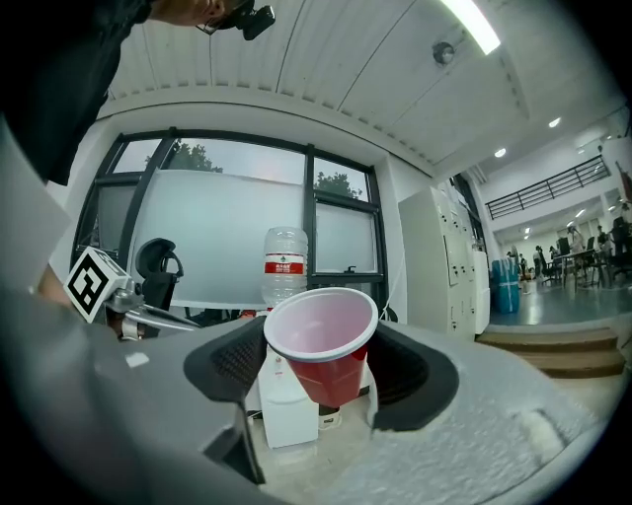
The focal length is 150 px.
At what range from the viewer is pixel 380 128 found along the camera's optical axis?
4.953 ft

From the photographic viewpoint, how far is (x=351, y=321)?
0.096m

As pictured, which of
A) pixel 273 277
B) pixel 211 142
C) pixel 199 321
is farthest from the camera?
pixel 211 142

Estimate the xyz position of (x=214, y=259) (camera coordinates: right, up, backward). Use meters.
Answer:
(-0.854, -0.079, -1.115)

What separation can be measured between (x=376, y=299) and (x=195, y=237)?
191.2 cm

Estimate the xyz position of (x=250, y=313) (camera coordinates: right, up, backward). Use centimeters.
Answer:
(-54.5, -51.6, -112.1)

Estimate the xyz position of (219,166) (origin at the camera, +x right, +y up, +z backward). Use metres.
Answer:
(-0.985, 0.857, -1.249)

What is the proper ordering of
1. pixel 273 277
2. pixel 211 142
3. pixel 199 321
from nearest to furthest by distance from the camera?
pixel 273 277
pixel 199 321
pixel 211 142

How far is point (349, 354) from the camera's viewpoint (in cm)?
6.7

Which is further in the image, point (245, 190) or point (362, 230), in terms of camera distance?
point (362, 230)

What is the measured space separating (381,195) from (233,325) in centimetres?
195.4

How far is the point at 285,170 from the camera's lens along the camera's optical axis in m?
1.474

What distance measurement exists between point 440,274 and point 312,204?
1.280 m

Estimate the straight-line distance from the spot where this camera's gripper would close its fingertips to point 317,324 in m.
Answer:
0.009

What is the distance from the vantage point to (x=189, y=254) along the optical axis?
1.045 meters

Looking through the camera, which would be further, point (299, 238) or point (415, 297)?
point (415, 297)

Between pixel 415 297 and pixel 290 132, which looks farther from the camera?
pixel 290 132

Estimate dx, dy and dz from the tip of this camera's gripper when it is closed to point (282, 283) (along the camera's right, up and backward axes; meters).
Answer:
(-0.154, -0.105, -0.587)

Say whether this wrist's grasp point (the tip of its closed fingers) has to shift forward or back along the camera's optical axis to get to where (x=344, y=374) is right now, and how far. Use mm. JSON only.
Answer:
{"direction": "back", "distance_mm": 33}

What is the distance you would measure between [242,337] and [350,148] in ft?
6.785

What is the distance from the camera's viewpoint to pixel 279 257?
711mm

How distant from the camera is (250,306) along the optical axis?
114.4cm

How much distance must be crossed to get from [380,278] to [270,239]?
4.189 feet

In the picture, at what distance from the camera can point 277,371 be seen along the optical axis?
585 millimetres

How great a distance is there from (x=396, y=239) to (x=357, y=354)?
5.251ft

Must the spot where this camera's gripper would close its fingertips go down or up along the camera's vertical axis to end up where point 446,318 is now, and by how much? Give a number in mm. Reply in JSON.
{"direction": "down", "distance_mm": 463}

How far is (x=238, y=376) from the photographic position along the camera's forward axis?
55 millimetres
